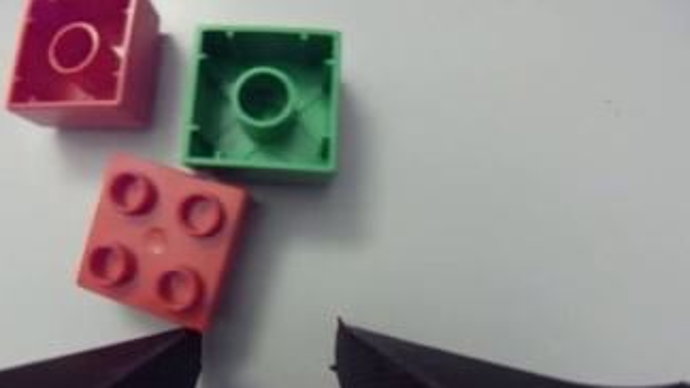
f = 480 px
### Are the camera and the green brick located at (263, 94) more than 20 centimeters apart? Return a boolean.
False

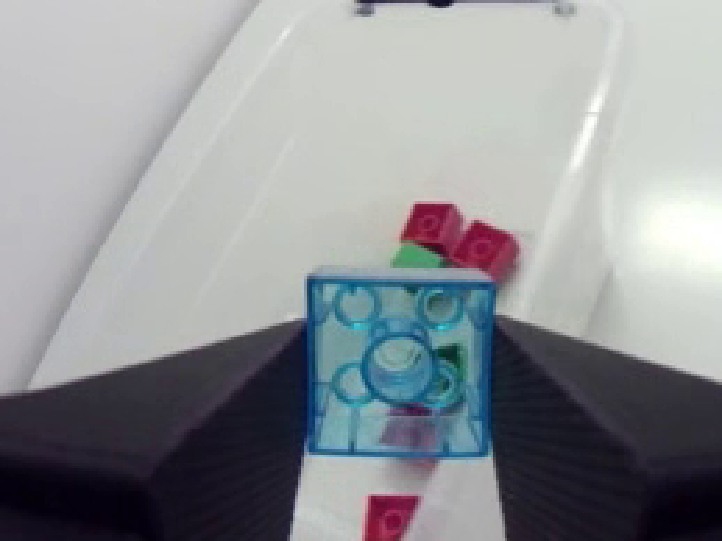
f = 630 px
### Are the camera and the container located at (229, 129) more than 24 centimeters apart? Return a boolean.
True

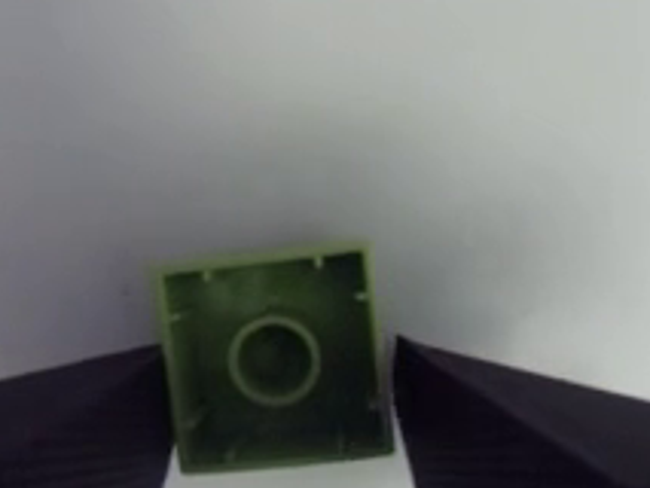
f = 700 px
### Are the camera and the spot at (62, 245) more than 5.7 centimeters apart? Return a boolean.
True

